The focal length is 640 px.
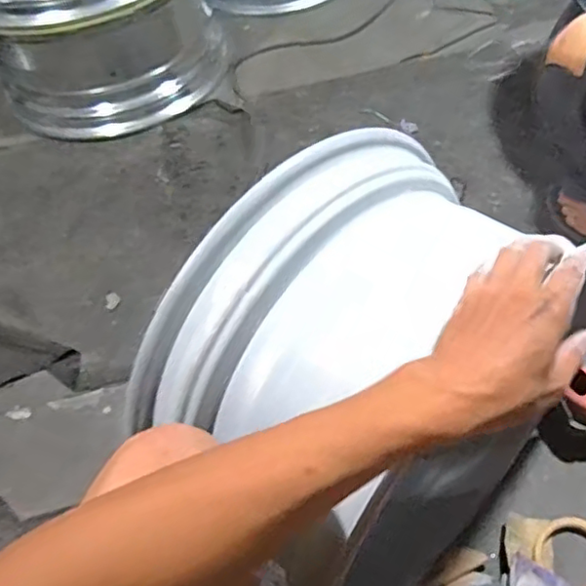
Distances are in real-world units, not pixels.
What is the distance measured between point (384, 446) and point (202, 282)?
0.788ft

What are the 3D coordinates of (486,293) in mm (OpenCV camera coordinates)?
(121, 0, 378)

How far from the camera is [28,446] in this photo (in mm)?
949

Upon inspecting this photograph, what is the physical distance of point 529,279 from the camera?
376mm

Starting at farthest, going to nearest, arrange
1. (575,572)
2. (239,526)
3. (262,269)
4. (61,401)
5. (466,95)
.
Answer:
1. (466,95)
2. (61,401)
3. (575,572)
4. (262,269)
5. (239,526)

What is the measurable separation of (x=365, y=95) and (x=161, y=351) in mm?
949

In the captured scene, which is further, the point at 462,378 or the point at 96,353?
the point at 96,353

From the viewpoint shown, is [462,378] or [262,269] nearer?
[462,378]

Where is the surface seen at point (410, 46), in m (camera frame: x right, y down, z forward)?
(0.266, -0.537, 1.380)

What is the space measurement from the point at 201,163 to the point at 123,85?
0.829ft

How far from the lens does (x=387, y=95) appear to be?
1298mm

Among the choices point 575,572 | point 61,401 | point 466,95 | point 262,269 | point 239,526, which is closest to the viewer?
point 239,526

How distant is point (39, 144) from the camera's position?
4.176ft

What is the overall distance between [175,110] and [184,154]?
6.76 inches

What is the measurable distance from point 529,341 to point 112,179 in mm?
995

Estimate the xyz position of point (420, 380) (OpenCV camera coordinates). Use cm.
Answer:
(7.3, 4.9, 34.5)

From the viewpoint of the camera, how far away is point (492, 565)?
0.730 m

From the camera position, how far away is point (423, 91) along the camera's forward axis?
1.282 meters

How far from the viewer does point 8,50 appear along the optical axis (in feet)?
4.329

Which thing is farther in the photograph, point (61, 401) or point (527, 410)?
point (61, 401)

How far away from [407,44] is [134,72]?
56.9 centimetres

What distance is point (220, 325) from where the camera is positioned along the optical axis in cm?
50.9

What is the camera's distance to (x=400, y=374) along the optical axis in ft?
1.164
